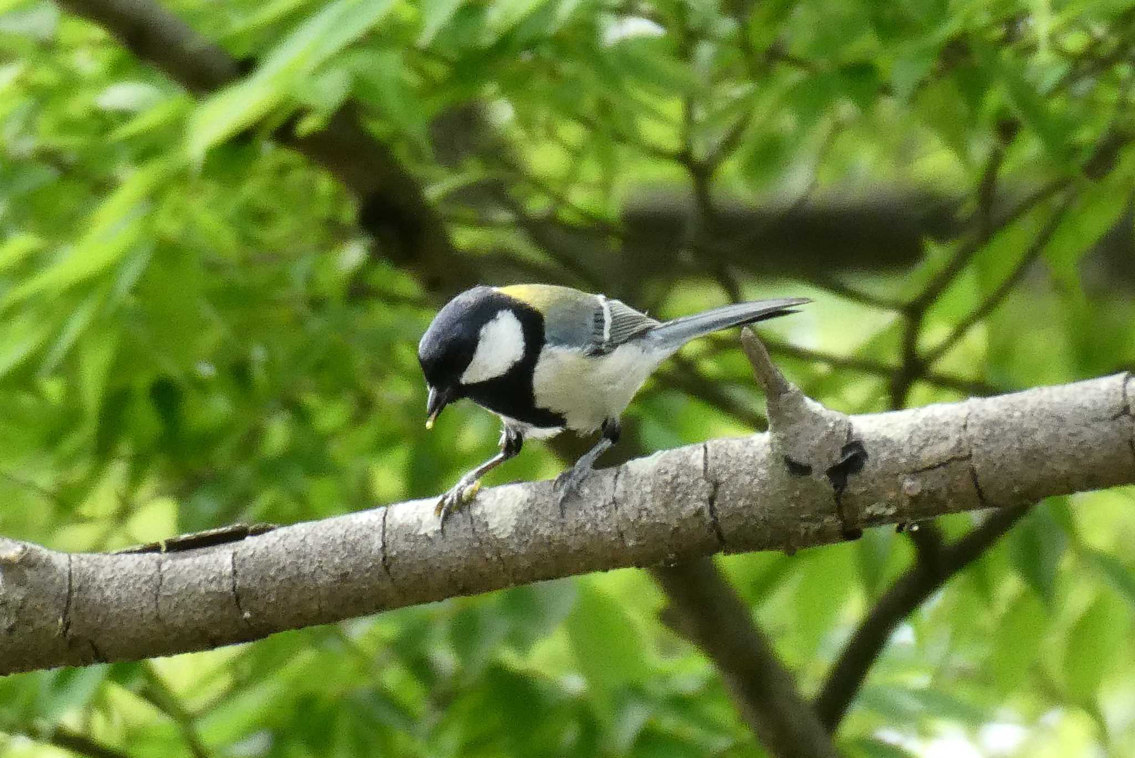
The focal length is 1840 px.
<question>Camera-wise, the spot at 100,605 or the great tit at 554,362, which is closer?
1: the great tit at 554,362
2: the spot at 100,605</question>
<answer>2</answer>
<question>How far from the camera would you say the spot at 584,387 is?
1: 578 millimeters
2: 312 millimeters</question>
<answer>1</answer>
<question>farther from camera: the spot at 195,75 than the spot at 852,477?
1: No
2: Yes</question>
<answer>2</answer>
<question>Please estimate how far the great tit at 554,362 lies from the spot at 100,605.
1: 315 millimeters
2: 173 millimeters</question>
<answer>2</answer>
<question>How much is the distance from the spot at 584,387 to the spot at 852,477?
1: 82 millimeters
2: 172 millimeters
3: 363 millimeters
4: 765 millimeters</question>
<answer>2</answer>
